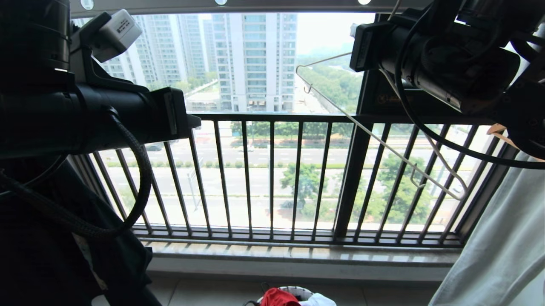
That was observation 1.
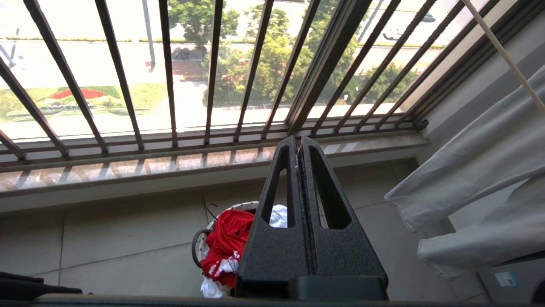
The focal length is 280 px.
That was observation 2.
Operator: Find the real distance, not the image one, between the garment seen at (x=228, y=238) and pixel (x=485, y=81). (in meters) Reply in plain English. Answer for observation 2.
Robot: As the crow flies, the garment seen at (x=228, y=238) to pixel (x=485, y=81) is 1.311 m.
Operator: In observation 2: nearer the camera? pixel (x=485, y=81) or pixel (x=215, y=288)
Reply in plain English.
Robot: Looking at pixel (x=485, y=81) and pixel (x=215, y=288), what sits nearer the lens is pixel (x=215, y=288).
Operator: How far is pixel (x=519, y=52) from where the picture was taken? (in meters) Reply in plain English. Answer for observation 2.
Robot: In camera coordinates, pixel (x=519, y=52) has a depth of 1.096 m.
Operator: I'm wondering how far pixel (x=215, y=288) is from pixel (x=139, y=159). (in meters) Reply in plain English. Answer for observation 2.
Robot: Taking depth into account, pixel (x=139, y=159) and pixel (x=215, y=288) are 0.618 m apart.
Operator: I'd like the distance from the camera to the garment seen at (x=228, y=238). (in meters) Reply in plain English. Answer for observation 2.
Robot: Seen from the camera, the garment seen at (x=228, y=238) lies at a depth of 0.961 m.
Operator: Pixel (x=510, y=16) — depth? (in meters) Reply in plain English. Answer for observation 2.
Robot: The picture puts pixel (x=510, y=16) at a depth of 1.071 m.
